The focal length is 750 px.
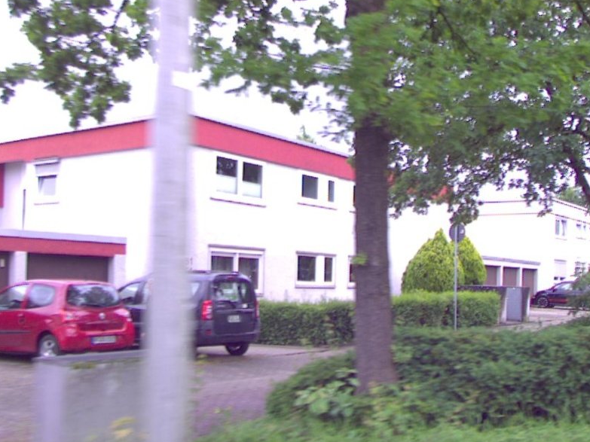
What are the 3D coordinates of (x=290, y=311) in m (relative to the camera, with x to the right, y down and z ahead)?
(-0.11, 2.08, 17.78)

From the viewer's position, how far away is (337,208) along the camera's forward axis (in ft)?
86.3

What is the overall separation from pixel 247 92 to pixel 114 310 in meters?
8.06

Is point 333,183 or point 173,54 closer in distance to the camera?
point 173,54

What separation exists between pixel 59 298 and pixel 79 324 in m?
0.55

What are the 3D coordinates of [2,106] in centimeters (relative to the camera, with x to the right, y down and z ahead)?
(-335, -126, 863)

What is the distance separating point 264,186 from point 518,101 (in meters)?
16.5

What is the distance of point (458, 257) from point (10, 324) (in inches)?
704

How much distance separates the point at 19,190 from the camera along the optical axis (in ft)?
85.4

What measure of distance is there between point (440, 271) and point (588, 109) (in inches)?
496

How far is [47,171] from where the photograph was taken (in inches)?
951

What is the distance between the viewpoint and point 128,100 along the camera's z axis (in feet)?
37.1

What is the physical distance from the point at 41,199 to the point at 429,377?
65.9 ft

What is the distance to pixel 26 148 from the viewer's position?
81.4 feet

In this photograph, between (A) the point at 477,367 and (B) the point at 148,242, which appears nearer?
(A) the point at 477,367

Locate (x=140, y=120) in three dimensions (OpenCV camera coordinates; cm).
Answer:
(-439, -275, 2145)

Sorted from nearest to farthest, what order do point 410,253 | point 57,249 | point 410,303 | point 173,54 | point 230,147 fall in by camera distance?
point 173,54
point 57,249
point 410,303
point 230,147
point 410,253

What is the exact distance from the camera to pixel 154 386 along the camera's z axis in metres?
10.9

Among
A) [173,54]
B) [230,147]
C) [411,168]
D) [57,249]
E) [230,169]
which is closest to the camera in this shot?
[173,54]

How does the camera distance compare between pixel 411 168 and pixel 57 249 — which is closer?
pixel 411 168

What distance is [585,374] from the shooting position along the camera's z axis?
6225 millimetres

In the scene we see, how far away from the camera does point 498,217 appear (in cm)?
4621

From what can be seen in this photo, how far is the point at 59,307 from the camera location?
1238 cm
